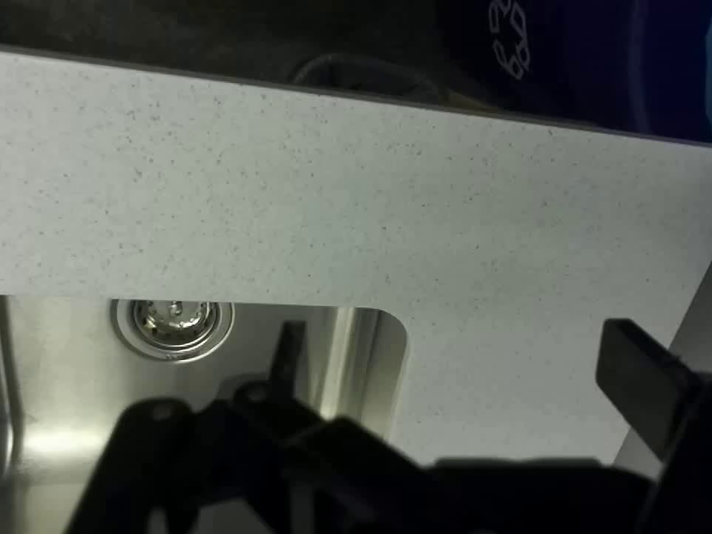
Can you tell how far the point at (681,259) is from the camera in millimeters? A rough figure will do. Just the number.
466
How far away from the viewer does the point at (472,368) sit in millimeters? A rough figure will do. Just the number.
469
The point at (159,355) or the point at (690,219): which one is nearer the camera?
point at (690,219)
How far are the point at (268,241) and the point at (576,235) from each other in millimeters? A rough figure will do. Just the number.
241
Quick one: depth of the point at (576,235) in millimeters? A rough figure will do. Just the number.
432
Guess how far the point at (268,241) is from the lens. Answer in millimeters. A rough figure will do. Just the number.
376
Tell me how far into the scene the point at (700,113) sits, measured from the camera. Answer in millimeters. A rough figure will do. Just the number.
569
